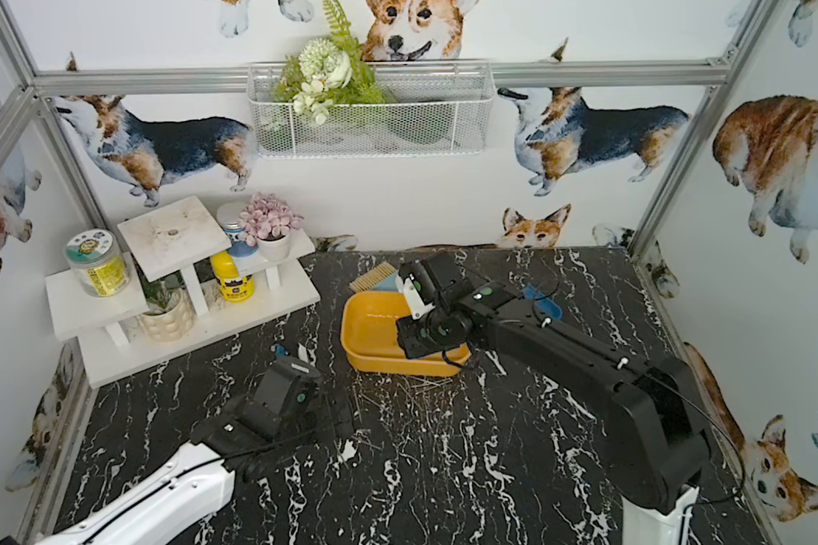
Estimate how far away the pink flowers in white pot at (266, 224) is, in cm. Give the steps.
Edge pixels: (243, 210), (289, 239)
Real size ≈ 9.4 cm
Size in pixels = √((289 - 243)² + (239 - 210)²) = 54 px
Focal length ≈ 550 px
Depth = focal length · real size / size in pixels = 550 · 9.4 / 54 = 95.7 cm
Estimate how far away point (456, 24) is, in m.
0.901
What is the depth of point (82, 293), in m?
0.955
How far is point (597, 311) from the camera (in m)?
1.137
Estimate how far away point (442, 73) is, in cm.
93.2
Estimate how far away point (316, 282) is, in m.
1.176
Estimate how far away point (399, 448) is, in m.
0.944
